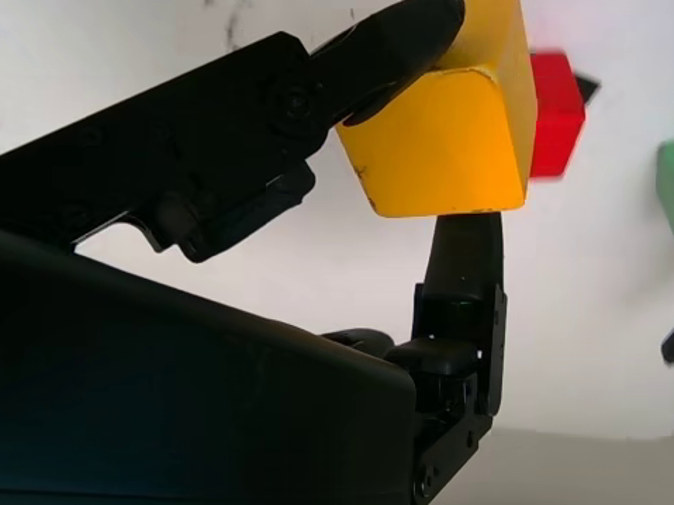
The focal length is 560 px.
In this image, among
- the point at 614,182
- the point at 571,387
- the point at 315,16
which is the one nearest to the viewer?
the point at 315,16

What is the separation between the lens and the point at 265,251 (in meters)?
0.423

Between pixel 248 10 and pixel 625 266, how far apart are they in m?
0.351

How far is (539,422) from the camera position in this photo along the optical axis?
81.6cm

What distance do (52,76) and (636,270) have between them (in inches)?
17.06

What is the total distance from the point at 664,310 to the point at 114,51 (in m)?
0.498

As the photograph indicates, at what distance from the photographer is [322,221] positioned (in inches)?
15.30

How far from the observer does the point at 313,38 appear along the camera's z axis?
262 millimetres

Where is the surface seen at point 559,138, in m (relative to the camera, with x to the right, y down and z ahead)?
(0.103, -0.053, 0.248)

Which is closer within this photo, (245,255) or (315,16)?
(315,16)

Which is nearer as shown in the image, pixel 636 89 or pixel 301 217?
pixel 636 89

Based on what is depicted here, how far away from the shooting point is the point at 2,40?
26.9 cm

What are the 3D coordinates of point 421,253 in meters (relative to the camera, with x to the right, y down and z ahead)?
(0.065, 0.001, 0.422)

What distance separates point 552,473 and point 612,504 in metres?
0.129

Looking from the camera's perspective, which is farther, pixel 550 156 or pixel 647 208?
pixel 647 208

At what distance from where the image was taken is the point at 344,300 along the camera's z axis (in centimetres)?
49.0

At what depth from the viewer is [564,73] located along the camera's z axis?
25.2cm

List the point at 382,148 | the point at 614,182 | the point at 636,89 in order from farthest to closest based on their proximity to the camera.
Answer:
the point at 614,182, the point at 636,89, the point at 382,148

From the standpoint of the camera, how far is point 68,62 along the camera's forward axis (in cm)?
27.9

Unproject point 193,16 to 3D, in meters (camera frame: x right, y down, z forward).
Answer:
(-0.066, -0.109, 0.254)

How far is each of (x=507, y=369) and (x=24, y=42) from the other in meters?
0.551

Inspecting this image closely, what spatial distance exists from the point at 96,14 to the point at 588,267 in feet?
1.256

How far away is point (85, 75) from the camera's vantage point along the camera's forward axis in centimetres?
28.5
